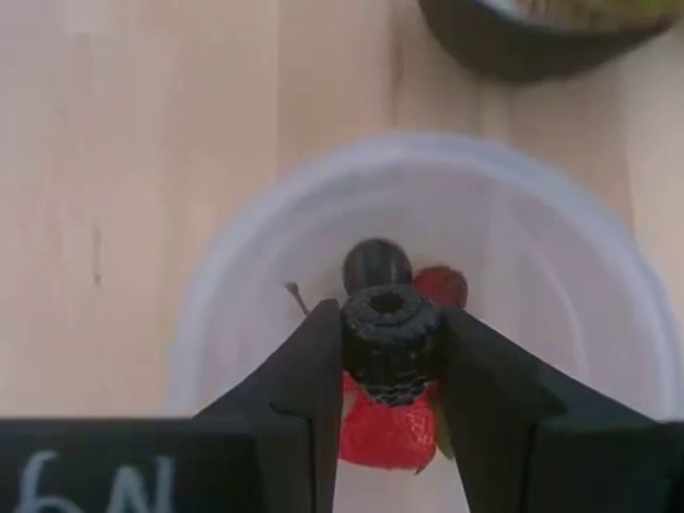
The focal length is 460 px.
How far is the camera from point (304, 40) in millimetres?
190

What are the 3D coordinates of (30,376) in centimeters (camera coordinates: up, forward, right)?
(-4.6, 17.7, -12.0)

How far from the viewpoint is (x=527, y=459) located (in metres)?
0.059

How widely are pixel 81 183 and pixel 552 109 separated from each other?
0.190 metres

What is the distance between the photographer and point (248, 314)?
0.178 meters

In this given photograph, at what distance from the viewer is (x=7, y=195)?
184mm

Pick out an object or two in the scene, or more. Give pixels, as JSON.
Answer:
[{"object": "dark round fruit", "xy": [378, 267]}]

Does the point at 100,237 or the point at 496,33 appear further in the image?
the point at 100,237

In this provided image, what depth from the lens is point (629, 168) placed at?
18.5 cm

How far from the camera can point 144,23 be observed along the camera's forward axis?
0.191 meters

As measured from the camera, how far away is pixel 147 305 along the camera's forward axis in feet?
0.588

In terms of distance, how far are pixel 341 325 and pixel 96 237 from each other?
0.435 ft

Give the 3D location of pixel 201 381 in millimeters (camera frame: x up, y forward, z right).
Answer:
(-46, 170, -51)

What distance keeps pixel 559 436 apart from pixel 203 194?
160 millimetres

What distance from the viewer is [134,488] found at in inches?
1.50
